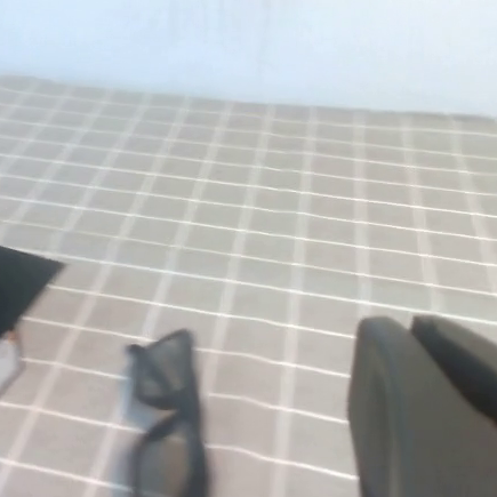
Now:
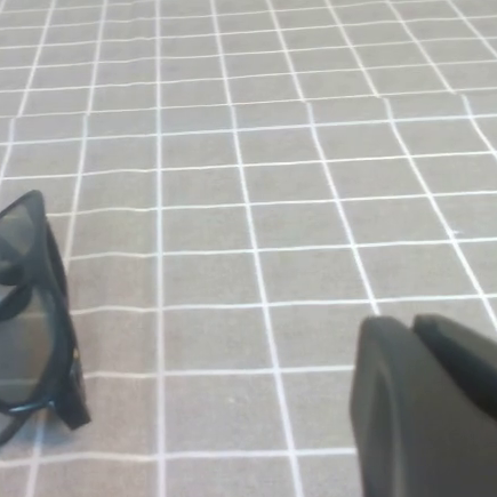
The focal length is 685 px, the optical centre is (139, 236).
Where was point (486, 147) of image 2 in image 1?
out of view
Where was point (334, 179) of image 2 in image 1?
hidden
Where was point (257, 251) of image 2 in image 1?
hidden
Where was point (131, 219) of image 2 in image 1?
[264, 369]
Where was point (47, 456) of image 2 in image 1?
out of view
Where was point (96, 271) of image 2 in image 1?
[230, 411]
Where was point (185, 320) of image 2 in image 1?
[300, 476]
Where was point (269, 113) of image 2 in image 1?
[397, 292]
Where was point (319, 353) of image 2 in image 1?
out of view
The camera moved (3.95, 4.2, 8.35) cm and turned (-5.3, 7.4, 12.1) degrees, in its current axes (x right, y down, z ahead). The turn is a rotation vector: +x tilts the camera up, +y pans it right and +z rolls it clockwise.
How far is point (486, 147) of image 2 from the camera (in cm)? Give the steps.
Match in image 1: out of view, so can't triangulate
Depth ≈ 42.1 cm
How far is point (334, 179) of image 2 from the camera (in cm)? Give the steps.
Match in image 1: hidden, so can't triangulate
Depth ≈ 40.3 cm
